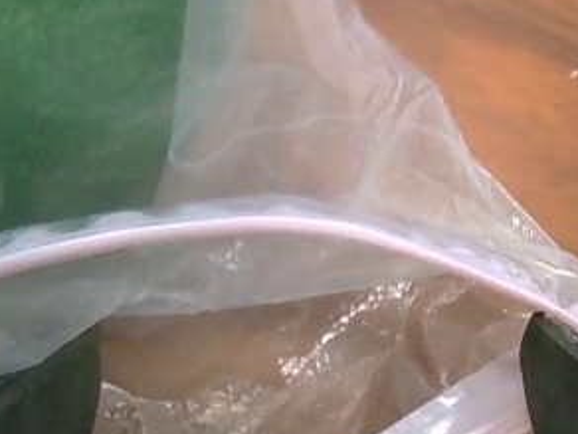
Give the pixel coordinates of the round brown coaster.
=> Not in view.
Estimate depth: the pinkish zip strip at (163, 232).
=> 162 millimetres.
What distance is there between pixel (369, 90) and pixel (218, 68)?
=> 38 millimetres.
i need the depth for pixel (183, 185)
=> 170 millimetres.
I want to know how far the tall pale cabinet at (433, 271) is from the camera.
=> No tall pale cabinet in view.
